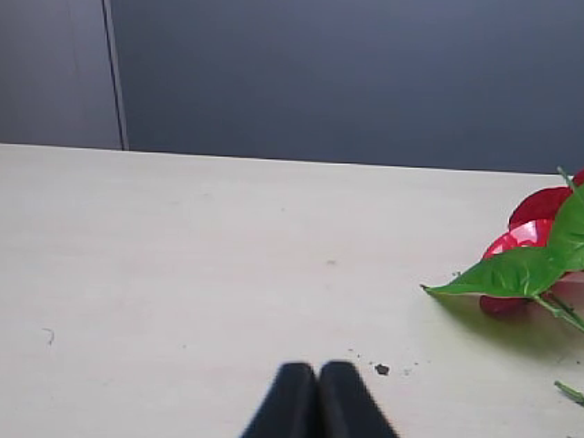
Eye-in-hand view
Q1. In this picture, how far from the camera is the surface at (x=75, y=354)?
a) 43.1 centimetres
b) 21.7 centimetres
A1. a

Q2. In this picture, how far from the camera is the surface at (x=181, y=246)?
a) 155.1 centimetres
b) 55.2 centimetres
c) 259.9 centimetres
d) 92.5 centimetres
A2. b

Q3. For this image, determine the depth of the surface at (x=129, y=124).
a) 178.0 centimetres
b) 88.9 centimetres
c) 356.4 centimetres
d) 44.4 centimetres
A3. b

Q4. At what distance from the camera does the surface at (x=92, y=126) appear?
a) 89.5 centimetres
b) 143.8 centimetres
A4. a

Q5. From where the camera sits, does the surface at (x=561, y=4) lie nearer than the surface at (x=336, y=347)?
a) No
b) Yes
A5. a

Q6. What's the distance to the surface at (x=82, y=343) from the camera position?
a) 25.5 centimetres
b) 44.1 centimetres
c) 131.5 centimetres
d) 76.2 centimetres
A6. b

